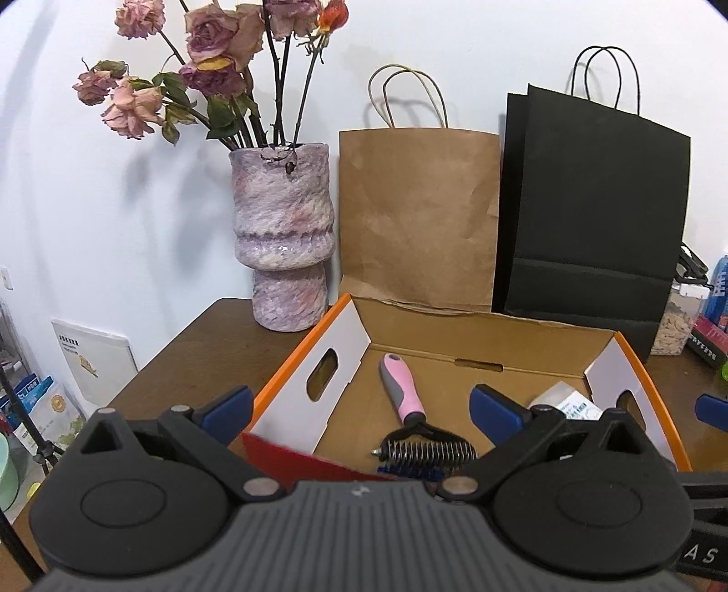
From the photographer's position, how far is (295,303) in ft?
1.390

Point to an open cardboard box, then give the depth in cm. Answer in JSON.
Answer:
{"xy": [482, 339], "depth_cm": 36.0}

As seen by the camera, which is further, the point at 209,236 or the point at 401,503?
the point at 209,236

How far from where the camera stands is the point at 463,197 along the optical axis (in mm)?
371

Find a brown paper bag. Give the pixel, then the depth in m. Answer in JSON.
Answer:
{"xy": [417, 213], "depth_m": 0.390}

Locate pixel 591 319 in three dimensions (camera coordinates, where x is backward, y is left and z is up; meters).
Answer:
(-0.353, -0.286, -0.020)

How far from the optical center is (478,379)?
0.350 meters

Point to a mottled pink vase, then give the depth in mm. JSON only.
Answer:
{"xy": [286, 237], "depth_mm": 372}

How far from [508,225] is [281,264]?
0.884 feet

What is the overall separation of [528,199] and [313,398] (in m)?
0.297

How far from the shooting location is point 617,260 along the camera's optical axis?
318 mm

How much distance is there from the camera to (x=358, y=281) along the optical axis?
452mm

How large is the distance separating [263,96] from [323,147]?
0.536 feet

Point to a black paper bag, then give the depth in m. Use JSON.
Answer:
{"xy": [591, 218], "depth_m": 0.310}

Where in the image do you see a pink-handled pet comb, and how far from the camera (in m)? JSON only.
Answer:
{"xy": [403, 396], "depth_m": 0.294}

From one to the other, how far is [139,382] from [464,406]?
1.188 ft

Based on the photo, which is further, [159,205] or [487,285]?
[159,205]

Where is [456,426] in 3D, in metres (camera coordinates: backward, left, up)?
(-0.291, -0.087, -0.113)

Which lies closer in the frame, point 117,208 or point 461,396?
point 461,396

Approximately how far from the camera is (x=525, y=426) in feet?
0.275

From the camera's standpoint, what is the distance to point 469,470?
0.214 feet

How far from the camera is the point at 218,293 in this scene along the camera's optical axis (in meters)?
0.569
